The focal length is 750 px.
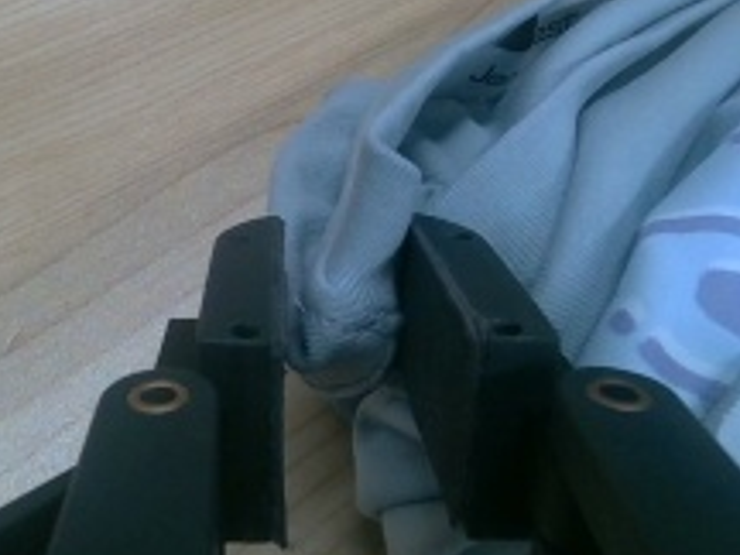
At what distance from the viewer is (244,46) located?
0.19 metres

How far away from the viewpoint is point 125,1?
0.18m

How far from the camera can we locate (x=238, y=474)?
7.6 centimetres

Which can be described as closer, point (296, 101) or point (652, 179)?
point (652, 179)

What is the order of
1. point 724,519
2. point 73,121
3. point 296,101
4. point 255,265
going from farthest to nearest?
point 296,101 > point 73,121 > point 255,265 > point 724,519

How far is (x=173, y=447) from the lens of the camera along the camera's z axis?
0.06 meters

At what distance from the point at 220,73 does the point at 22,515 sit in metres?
0.14

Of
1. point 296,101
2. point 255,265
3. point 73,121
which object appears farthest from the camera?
point 296,101

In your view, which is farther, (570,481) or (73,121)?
(73,121)

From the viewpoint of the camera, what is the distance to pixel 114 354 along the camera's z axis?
144 mm

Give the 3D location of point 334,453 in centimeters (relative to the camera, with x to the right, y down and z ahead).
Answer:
(-0.8, 3.4, 14.8)

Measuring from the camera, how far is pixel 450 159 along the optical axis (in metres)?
0.12

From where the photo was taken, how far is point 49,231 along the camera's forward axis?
150 millimetres

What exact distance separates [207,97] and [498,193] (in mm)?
101

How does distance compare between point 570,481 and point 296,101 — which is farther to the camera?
point 296,101

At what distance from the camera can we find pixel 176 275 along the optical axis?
155 mm

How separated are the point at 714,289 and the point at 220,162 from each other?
0.12 m

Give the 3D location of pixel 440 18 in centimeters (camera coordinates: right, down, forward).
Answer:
(1.9, -7.2, 20.9)

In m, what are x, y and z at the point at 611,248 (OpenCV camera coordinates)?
(0.028, -0.004, 0.093)

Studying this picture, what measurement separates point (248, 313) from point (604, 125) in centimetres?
5.4

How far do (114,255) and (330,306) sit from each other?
3.09 inches

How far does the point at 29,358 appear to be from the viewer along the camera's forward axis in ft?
0.45
